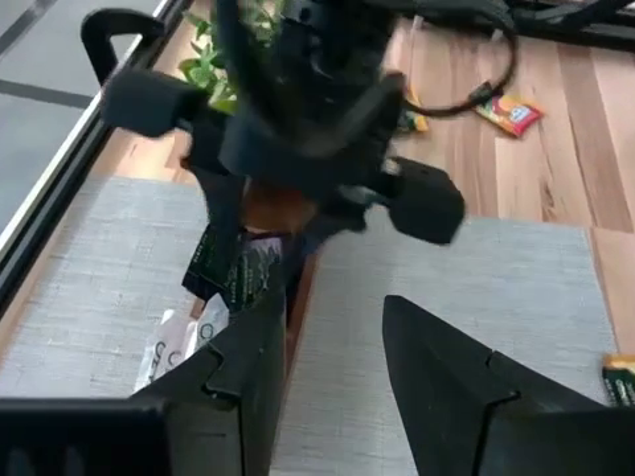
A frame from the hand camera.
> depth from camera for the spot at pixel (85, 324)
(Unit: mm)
Approximately 342 mm.
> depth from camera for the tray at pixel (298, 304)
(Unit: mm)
Approximately 351 mm.
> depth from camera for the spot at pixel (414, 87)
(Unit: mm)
Approximately 524 mm.
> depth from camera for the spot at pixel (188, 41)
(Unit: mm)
Approximately 549 mm.
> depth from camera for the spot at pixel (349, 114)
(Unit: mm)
Approximately 166 mm.
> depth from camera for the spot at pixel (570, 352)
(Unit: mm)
Approximately 354 mm.
